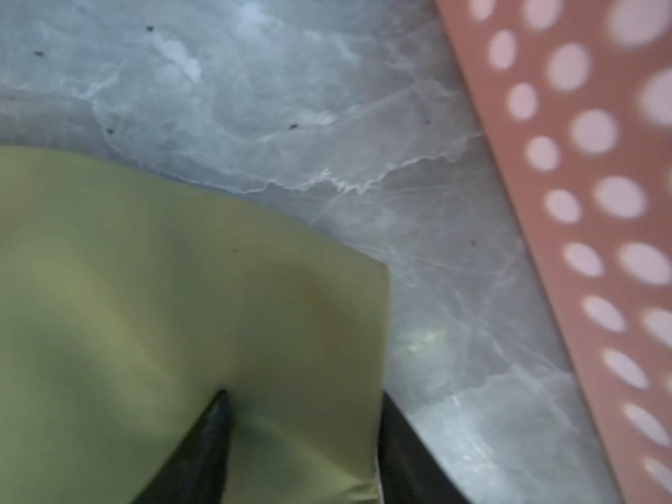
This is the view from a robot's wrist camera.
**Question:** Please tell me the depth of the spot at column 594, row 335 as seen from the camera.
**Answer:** 0.093 m

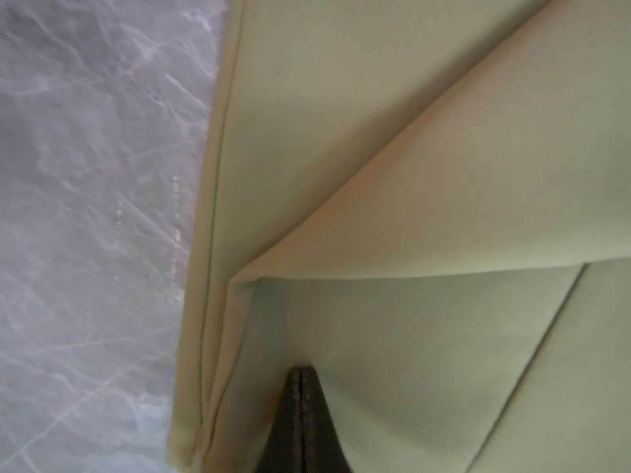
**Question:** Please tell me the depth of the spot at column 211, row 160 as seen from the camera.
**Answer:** 0.089 m

